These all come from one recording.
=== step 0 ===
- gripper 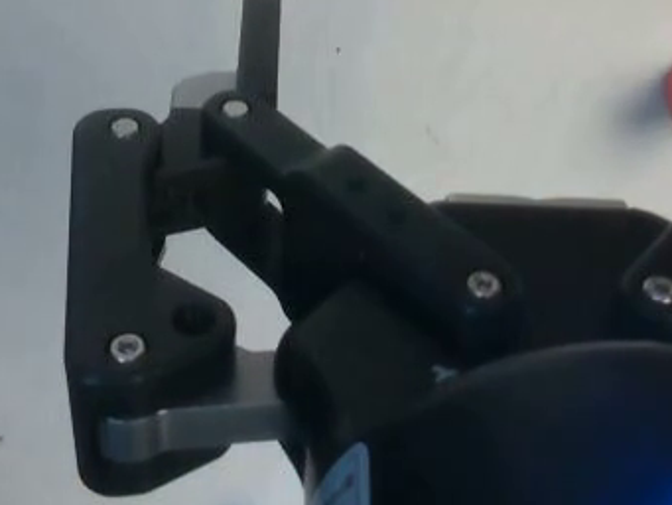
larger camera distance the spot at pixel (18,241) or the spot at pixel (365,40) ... spot at pixel (18,241)
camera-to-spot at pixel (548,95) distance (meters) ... 0.464
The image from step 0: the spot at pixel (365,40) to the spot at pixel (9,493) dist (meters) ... 0.337
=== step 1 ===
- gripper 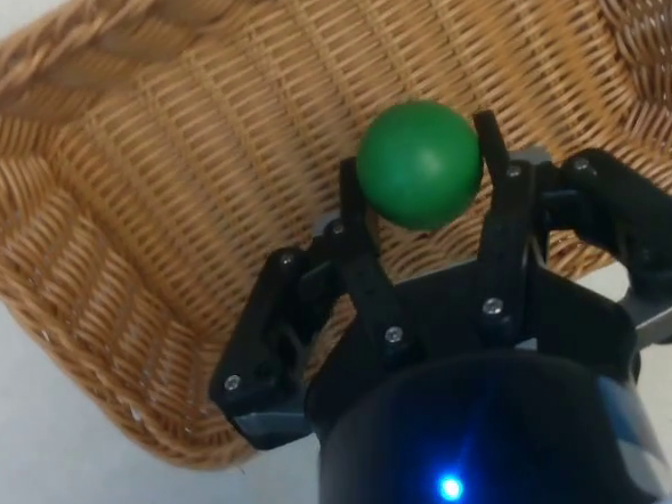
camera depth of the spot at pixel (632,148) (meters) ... 0.312
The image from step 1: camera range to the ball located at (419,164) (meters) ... 0.197
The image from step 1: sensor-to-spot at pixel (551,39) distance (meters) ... 0.309
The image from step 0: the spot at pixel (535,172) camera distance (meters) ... 0.492
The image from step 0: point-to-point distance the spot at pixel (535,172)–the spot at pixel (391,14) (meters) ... 0.100
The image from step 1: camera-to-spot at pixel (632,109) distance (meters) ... 0.320
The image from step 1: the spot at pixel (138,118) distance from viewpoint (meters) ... 0.309
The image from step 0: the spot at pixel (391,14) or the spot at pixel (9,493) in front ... spot at pixel (391,14)
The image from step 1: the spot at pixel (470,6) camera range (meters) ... 0.301
